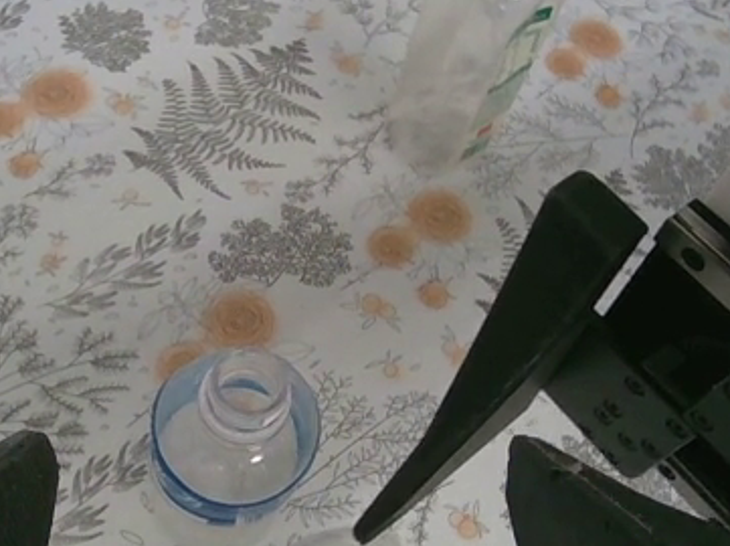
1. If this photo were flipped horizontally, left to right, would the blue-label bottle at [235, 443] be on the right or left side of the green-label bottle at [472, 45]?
right
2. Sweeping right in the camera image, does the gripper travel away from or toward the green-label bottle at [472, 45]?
toward
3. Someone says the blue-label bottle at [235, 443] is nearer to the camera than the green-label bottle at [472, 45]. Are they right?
yes
